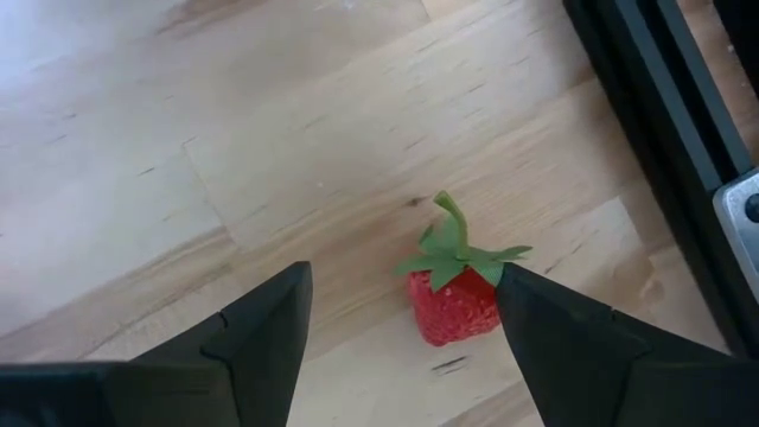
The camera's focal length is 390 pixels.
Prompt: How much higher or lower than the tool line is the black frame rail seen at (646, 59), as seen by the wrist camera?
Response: 0.058 metres up

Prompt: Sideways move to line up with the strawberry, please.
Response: 0.015 metres to the right

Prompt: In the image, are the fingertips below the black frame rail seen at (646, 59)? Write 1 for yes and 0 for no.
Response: 1

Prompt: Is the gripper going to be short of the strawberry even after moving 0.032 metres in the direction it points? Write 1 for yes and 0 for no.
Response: 0

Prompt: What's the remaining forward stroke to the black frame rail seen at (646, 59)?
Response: ~0.039 metres

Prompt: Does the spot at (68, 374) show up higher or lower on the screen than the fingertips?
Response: lower

